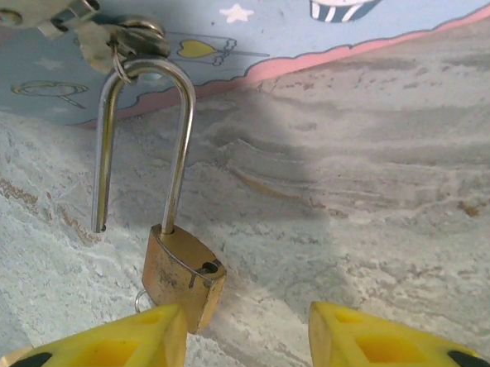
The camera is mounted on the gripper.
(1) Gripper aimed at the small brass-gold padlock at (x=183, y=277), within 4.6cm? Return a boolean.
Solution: true
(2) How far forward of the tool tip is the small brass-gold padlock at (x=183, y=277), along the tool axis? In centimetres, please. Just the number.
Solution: 1.0
